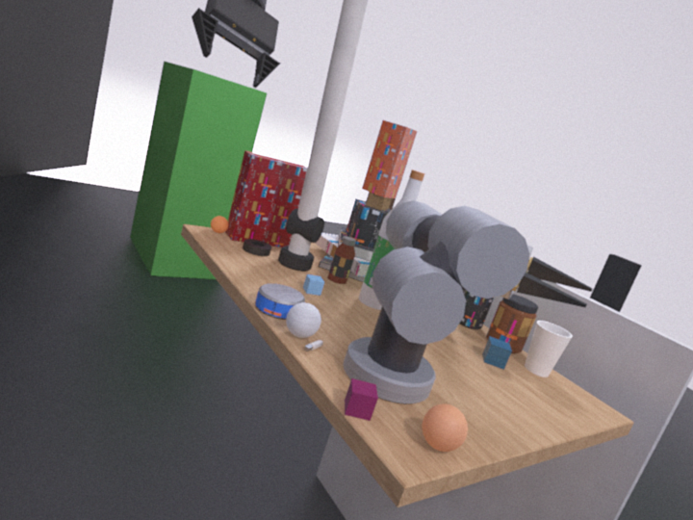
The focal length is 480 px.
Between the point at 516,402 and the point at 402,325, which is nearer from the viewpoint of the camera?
the point at 402,325

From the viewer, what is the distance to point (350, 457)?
1716 millimetres

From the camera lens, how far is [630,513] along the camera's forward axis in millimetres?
2221

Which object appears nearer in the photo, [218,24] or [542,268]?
[218,24]

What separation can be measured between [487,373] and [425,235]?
0.974 ft

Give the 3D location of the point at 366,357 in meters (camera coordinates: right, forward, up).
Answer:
(0.029, 0.719, -0.145)

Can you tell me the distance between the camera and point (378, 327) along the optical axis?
715 millimetres

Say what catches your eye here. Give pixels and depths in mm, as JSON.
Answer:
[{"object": "block", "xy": [361, 400], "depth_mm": 620}, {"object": "box", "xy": [378, 201], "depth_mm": 1228}, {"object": "ball", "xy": [445, 428], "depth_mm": 585}, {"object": "bottle", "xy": [343, 261], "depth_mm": 1107}]

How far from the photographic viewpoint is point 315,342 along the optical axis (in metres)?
0.78

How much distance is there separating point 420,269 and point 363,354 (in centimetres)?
16.3

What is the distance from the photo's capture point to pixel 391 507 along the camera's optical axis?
1534mm

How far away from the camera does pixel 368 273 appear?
103.9cm

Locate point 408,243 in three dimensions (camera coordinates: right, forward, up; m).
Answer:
(0.108, 0.840, 0.029)

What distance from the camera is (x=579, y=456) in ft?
3.51

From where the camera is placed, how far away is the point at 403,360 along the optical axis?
70.0 centimetres

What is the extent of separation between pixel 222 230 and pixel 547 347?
2.586 feet

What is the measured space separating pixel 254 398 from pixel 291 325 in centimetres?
158.6
